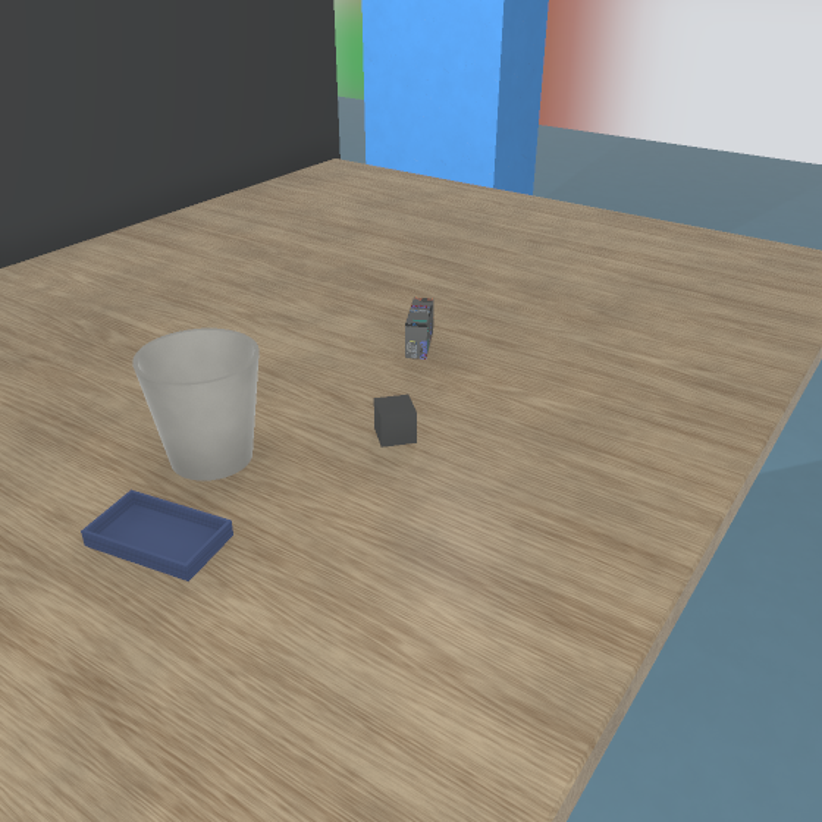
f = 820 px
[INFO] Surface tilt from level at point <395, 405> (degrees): 0
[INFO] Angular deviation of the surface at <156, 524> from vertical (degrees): 90
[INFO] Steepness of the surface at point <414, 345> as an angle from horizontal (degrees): 90
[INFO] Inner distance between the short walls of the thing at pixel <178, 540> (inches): 2.8
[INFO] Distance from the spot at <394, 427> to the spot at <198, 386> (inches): 5.5
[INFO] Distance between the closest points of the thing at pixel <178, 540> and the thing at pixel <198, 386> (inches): 1.3
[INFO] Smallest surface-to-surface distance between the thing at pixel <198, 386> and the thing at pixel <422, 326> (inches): 6.4
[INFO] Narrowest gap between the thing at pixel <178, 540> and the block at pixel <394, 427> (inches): 5.0
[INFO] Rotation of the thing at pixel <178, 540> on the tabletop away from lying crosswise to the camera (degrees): 24
